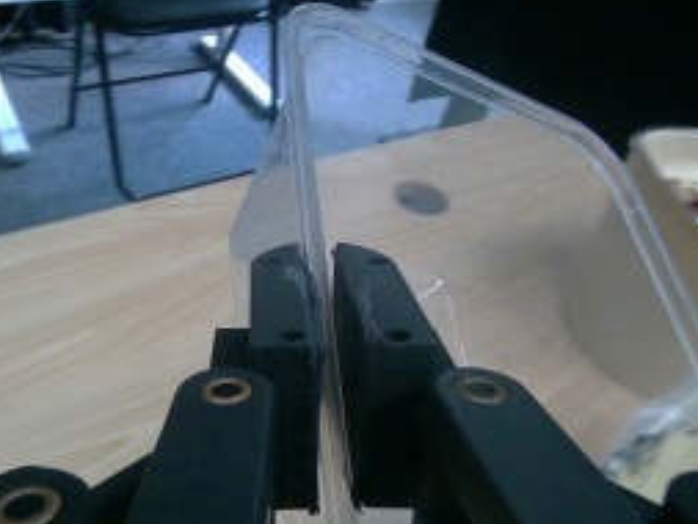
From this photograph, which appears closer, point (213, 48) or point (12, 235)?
point (12, 235)

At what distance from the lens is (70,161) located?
1.457m

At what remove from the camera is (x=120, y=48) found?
1.956m

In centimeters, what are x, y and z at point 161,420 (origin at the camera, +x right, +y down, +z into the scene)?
(-10.8, 9.1, 33.1)

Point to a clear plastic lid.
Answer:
(451, 177)

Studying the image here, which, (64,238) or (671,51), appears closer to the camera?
(64,238)

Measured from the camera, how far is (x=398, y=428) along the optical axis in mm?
82

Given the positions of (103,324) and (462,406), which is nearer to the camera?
(462,406)

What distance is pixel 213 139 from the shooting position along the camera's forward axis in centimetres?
165.2

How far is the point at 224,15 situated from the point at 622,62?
0.881 metres

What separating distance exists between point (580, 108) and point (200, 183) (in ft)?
3.055

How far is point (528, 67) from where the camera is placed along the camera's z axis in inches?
60.07

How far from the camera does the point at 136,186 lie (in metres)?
1.442

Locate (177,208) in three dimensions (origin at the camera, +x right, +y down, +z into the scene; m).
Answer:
(-0.139, -0.044, 0.471)

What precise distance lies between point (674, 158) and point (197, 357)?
13.63 inches

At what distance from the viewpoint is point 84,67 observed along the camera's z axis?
1.819m

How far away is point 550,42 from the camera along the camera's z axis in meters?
1.485

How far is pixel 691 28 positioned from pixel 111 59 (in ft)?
5.169
